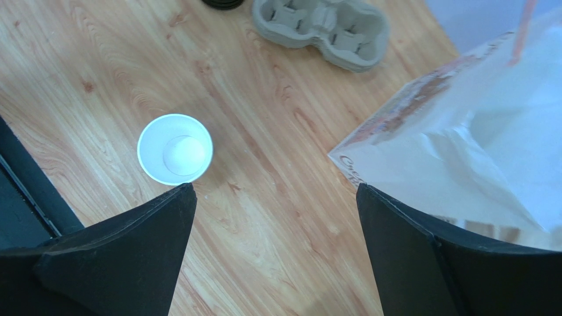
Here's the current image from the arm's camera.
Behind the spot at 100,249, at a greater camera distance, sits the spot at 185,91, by 14.7in.
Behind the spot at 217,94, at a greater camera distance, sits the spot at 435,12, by 3.3in.
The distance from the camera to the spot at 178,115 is 13.8in.
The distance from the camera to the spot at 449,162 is 9.8in.
